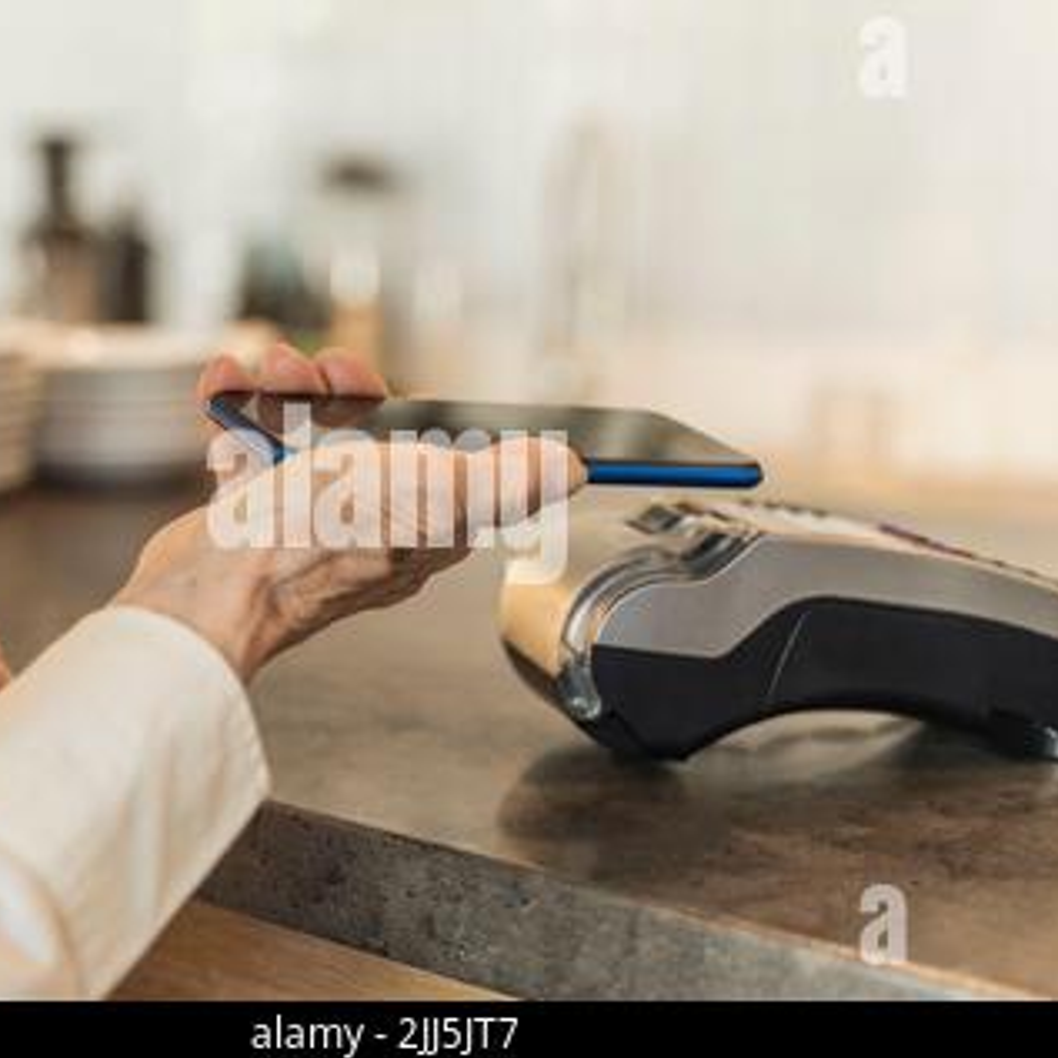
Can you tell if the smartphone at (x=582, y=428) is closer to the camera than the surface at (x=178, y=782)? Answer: No
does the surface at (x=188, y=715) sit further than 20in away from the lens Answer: Yes
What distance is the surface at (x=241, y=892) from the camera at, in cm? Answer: Somewhere near 73.2cm.
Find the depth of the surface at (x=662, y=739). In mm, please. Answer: Around 748mm.
